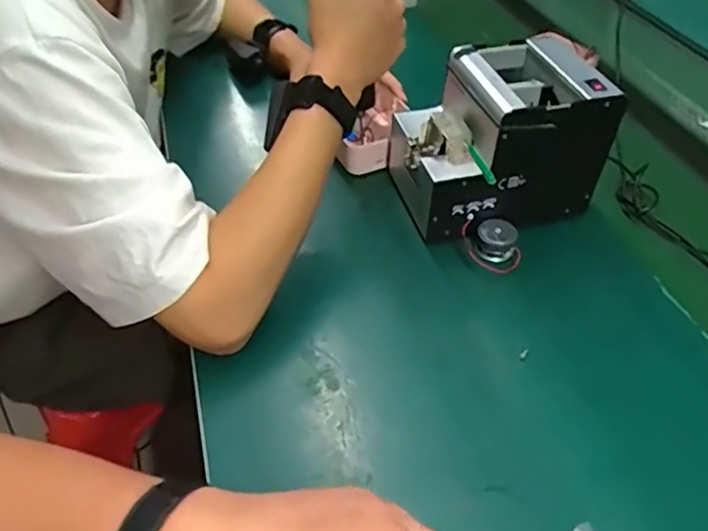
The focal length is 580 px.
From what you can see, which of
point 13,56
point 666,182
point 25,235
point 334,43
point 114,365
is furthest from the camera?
point 666,182

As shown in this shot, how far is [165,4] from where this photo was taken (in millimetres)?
668

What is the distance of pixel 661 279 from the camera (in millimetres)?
574

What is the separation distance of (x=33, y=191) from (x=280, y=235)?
0.181 meters

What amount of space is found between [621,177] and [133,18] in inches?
22.35

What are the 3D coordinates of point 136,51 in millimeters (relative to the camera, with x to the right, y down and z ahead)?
(-221, -217, 591)

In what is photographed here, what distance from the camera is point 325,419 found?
1.491ft

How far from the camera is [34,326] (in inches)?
23.75

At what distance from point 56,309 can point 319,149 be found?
32.8 cm

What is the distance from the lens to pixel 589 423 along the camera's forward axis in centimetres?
44.3

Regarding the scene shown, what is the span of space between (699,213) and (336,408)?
1.557 feet

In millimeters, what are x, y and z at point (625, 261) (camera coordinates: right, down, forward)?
(272, -4, 584)

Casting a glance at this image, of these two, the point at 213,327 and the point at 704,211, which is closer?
the point at 213,327

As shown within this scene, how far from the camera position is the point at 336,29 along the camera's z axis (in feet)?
1.692

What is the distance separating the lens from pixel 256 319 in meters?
0.476

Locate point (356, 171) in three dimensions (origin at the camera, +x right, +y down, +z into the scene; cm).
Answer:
(0.3, -10.8, 67.0)

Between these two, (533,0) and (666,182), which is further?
(533,0)

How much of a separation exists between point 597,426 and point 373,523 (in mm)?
225

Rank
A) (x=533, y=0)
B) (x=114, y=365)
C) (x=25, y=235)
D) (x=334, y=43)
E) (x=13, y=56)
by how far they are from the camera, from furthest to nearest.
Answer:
(x=533, y=0), (x=114, y=365), (x=334, y=43), (x=25, y=235), (x=13, y=56)

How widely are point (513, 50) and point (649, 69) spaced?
1.320 feet

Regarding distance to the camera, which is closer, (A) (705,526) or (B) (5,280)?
(A) (705,526)

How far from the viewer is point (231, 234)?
44.9 centimetres

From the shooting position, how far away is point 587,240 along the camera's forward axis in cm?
59.9
